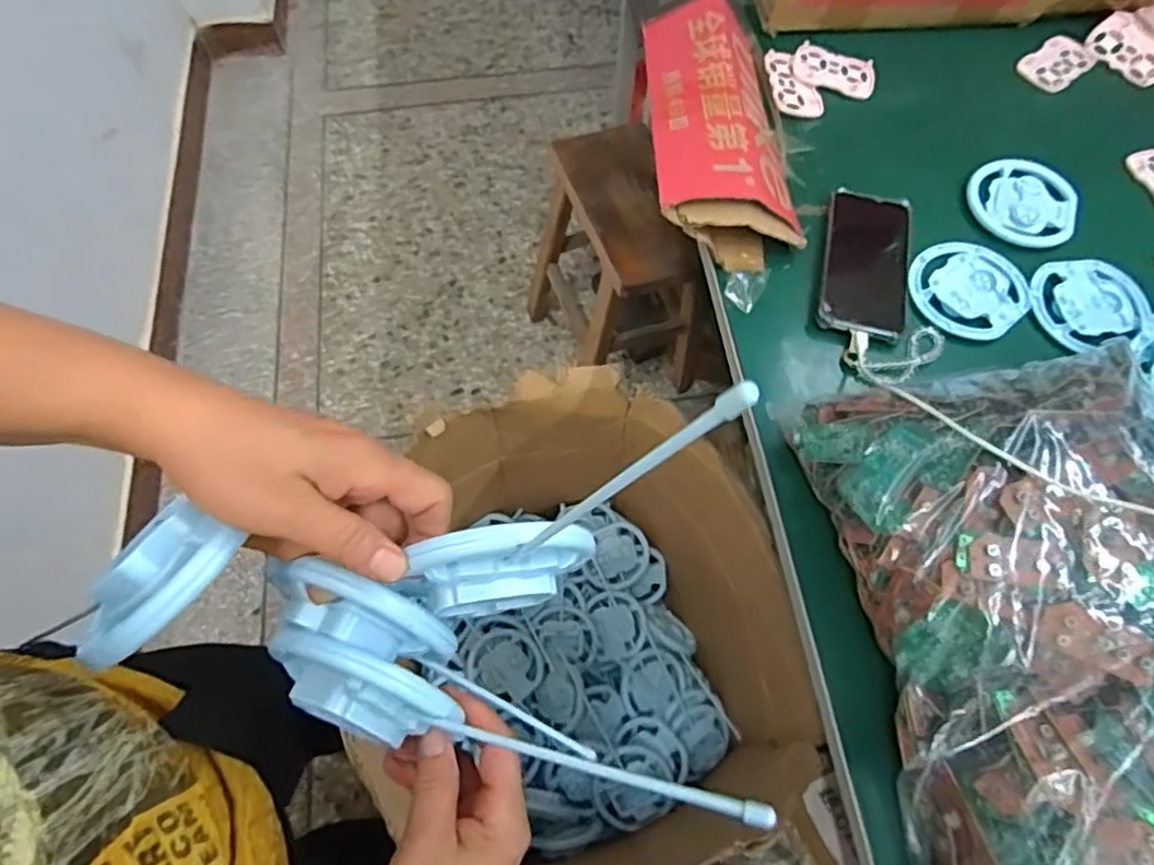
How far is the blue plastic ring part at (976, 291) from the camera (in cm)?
63.6
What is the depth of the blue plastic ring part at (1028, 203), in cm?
67.8
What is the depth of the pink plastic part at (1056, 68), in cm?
77.7
